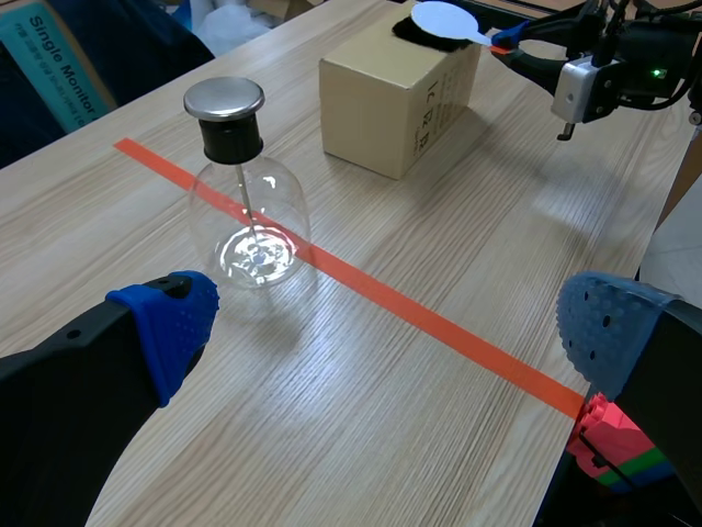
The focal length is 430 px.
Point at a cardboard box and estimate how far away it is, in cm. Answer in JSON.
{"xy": [393, 92], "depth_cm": 37.8}
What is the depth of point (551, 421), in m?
0.292
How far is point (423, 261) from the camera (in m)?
0.379
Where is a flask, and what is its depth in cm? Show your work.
Pixel: (245, 242)
Edges: (217, 78), (263, 287)
Size in the image = √((263 − 217)² + (287 − 78)²) = 214 px
True size ≈ 15.7 cm
Depth = focal length × true size ÷ size in the image = 430 × 15.7 ÷ 214 = 31.5 cm
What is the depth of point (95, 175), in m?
0.452
